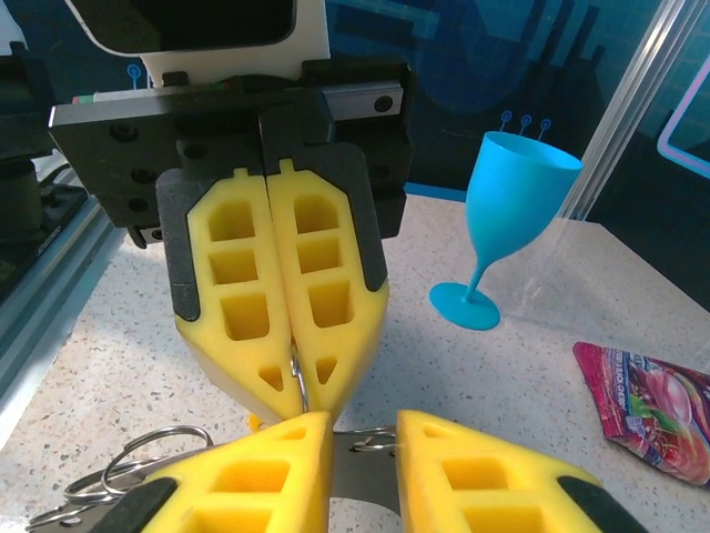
> For the blue goblet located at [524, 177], what's the left/right correction for the gripper?
right: 12.5 centimeters
> Give the distance from the end effector fingertips to the candy packet.
approximately 34.5 centimeters
> Determine the axial distance between the fingertips and the blue goblet.
approximately 26.0 centimeters
